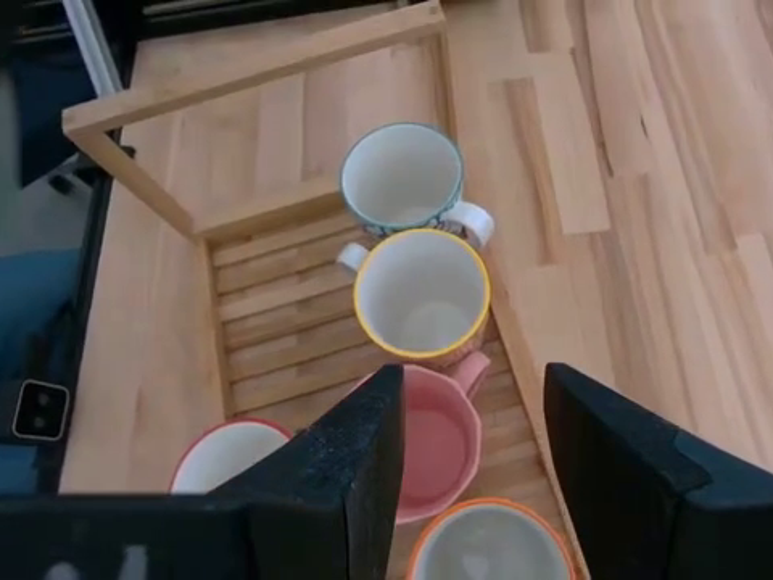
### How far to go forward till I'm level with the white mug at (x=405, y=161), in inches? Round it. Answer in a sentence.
The forward distance from the fingertips along the tool axis to the white mug at (x=405, y=161) is 12 in.

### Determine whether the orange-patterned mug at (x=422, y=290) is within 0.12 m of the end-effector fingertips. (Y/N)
N

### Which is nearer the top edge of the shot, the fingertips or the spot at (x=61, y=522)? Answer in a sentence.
The fingertips are nearer the top of the shot than the spot at (x=61, y=522).

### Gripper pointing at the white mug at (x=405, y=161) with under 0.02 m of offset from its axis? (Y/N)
N

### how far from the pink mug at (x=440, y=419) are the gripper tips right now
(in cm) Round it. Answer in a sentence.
Measured from the fingertips, the pink mug at (x=440, y=419) is 29 cm away.

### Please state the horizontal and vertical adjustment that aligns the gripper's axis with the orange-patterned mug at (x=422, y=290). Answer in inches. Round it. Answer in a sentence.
In gripper coordinates, pointing the fingers straight at the orange-patterned mug at (x=422, y=290) calls for a shift of 1 in to the left and 3 in down.

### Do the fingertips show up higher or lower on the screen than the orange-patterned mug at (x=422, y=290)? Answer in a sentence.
In the picture, the fingertips appear lower than the orange-patterned mug at (x=422, y=290).

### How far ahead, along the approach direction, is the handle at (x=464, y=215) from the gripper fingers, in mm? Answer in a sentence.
The handle at (x=464, y=215) lies ahead of the gripper tips, along the gripper axis, by 252 mm.

